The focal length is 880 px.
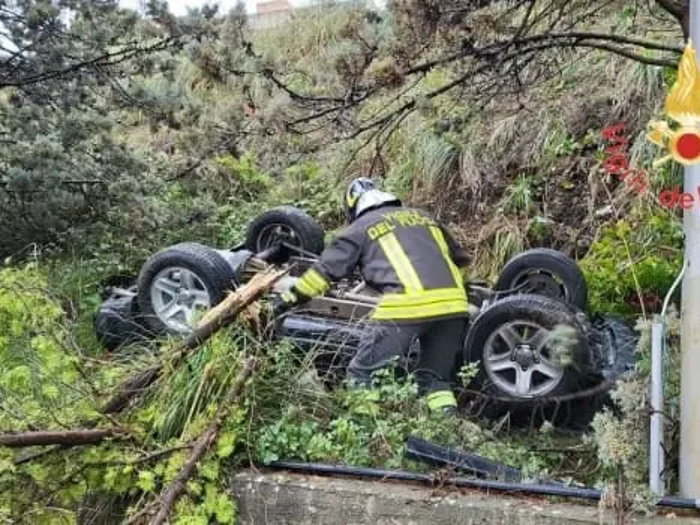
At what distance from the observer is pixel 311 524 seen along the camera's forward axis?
3910 millimetres

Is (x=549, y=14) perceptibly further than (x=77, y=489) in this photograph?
Yes

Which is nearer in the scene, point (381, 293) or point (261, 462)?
point (261, 462)

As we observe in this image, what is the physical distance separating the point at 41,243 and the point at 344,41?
4.06 metres

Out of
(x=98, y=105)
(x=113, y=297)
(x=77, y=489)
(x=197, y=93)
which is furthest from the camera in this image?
(x=197, y=93)

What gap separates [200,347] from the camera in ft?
13.8

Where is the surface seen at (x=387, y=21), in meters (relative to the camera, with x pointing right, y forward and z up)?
(0.23, 5.32, 1.46)

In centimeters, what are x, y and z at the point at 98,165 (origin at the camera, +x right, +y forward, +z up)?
(-232, 810, 89)

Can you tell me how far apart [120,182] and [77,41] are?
1355mm

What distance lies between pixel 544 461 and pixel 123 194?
5.08m

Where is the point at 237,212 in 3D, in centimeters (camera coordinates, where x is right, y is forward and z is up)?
(-125, 979, 56)

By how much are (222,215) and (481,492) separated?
6.35 m

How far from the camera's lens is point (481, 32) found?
205 inches

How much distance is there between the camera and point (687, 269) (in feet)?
11.5

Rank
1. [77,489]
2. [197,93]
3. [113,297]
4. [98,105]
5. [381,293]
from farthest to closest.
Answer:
[197,93], [98,105], [113,297], [381,293], [77,489]

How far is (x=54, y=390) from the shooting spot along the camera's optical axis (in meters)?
3.87

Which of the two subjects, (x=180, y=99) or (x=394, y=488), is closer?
(x=394, y=488)

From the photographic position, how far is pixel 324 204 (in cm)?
989

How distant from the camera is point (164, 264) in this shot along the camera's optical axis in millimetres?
5836

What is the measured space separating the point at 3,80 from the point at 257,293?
4.59 meters

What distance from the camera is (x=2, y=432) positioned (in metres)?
3.62

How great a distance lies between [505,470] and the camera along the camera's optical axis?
3966mm

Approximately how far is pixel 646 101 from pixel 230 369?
5640 mm
